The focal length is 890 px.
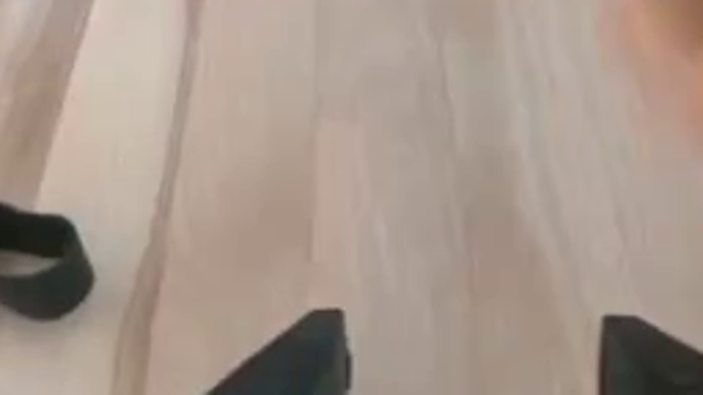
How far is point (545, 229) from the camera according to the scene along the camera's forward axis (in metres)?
0.27

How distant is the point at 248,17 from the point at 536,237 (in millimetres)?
154

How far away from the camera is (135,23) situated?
1.180ft

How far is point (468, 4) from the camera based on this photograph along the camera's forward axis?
345 millimetres

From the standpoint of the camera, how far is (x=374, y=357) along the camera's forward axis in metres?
0.25

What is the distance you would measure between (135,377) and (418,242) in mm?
91

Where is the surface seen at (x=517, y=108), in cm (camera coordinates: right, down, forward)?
(5.7, -3.1, 30.5)

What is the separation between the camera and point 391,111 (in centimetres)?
31.1

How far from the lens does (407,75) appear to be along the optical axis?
323 millimetres

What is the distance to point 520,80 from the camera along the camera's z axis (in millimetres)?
314

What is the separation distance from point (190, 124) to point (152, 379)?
10.1 centimetres

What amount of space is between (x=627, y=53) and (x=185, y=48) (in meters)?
0.17

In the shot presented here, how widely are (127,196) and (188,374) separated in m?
0.07

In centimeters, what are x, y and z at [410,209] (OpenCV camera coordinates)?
(1.9, 0.4, 28.0)

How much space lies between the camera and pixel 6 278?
258mm

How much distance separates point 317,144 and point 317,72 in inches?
1.43

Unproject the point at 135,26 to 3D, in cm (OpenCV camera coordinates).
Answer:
(-8.5, -6.8, 35.8)

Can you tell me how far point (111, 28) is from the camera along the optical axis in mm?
359
